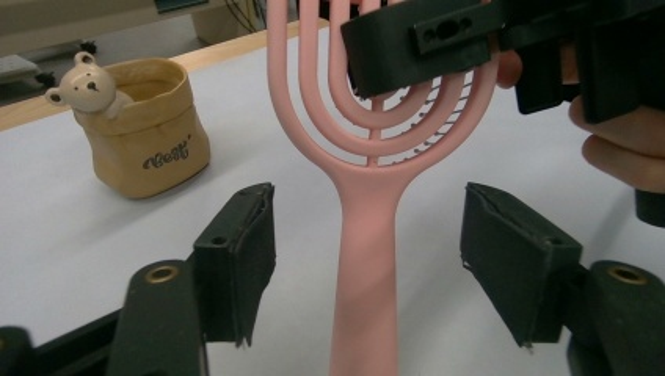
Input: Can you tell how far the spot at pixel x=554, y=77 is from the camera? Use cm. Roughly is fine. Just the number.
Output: 14
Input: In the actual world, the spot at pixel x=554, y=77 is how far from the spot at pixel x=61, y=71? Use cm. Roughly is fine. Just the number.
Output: 202
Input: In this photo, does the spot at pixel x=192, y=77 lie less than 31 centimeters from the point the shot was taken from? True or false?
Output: false
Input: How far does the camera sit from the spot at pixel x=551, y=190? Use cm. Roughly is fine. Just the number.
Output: 28
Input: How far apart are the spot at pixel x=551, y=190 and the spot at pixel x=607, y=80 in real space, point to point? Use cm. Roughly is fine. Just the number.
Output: 19
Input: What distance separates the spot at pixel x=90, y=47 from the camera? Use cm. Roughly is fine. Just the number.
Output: 173
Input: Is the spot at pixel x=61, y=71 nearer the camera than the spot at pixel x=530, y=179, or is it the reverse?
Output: spot at pixel x=530, y=179
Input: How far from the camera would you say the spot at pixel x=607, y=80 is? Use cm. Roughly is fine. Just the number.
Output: 12
